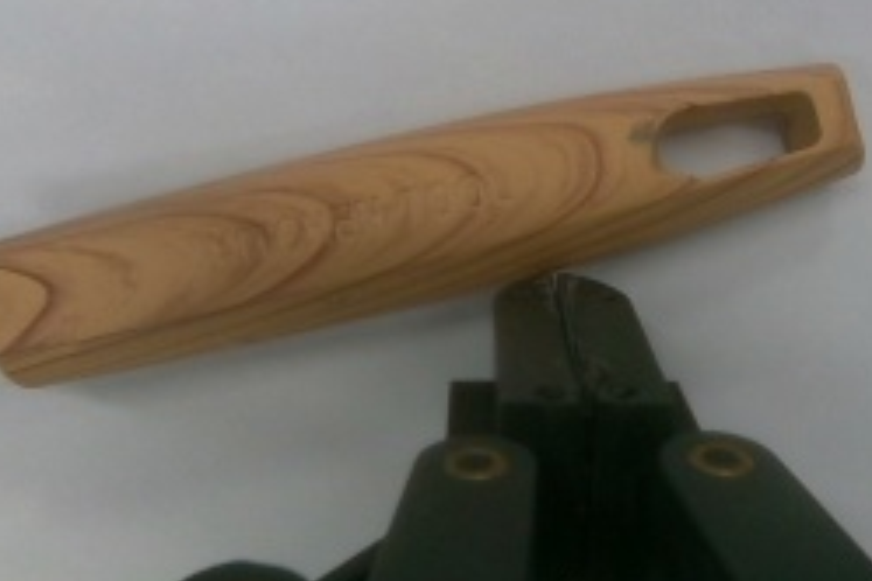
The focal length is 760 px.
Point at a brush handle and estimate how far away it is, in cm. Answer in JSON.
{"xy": [428, 215], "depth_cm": 10.9}
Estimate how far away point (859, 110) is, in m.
0.12
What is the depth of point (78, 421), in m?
0.13
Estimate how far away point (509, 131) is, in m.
0.11
